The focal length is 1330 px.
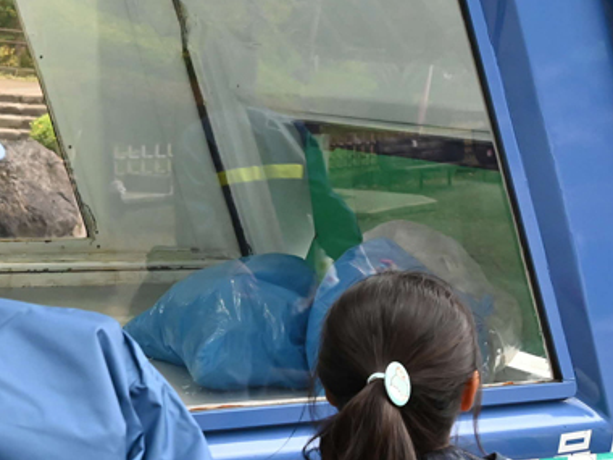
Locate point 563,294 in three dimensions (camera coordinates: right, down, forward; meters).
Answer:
(0.49, 0.12, 2.65)

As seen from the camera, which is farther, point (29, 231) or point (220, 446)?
point (29, 231)

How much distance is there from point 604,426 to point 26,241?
1979 millimetres

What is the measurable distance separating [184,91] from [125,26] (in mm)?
276

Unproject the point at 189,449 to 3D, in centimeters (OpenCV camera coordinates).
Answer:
(-11, 20, 122)

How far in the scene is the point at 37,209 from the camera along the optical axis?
4028mm

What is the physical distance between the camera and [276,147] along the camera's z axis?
3676mm

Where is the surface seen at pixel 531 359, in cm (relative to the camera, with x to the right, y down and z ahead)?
(43, 25, 266)

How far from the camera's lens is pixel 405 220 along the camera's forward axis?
298 cm

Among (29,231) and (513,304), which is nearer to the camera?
(513,304)

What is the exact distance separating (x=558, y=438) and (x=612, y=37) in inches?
31.4

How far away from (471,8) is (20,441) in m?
1.72

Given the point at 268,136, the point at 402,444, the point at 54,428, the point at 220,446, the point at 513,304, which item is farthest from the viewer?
the point at 268,136

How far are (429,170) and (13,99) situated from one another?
1.68m

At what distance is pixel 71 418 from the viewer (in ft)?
3.67

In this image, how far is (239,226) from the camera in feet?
12.9

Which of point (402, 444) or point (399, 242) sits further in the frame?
point (399, 242)

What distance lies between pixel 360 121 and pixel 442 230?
0.41m

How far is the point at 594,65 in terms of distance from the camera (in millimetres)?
2679

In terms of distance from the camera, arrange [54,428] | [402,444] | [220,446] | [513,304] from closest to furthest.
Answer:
[54,428], [402,444], [220,446], [513,304]

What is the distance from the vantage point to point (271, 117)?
367cm

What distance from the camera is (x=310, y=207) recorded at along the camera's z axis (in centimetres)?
345

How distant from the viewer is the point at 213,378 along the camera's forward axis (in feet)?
8.51
